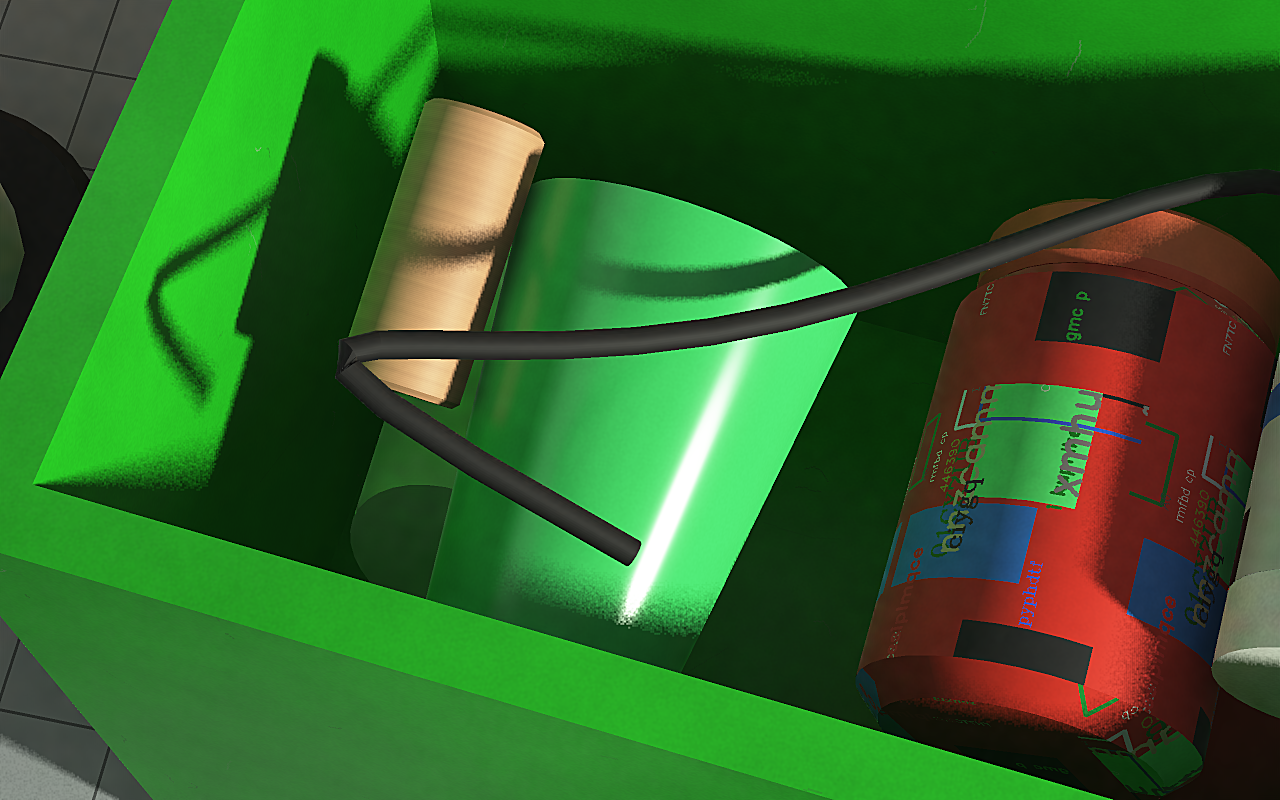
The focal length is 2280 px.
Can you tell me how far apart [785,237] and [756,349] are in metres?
0.169

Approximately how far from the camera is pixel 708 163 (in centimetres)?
57.8

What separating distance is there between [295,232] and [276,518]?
3.19 inches

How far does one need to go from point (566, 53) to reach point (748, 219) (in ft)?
0.249

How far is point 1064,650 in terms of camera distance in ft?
1.363

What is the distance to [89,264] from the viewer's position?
1.300 feet

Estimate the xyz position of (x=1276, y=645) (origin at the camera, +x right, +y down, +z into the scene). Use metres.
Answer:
(0.111, 0.043, 0.398)

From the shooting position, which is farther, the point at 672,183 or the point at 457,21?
the point at 672,183

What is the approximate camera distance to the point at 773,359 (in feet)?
1.441

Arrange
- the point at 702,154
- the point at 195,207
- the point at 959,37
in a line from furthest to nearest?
the point at 702,154, the point at 959,37, the point at 195,207

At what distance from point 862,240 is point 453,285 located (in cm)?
17.4

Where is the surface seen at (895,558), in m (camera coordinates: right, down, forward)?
(0.050, 0.031, 0.449)

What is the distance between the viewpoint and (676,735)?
0.363 meters

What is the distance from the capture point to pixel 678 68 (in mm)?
541

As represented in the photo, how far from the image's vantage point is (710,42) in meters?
0.526

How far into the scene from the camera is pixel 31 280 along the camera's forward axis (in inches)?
23.69

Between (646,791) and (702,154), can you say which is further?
(702,154)
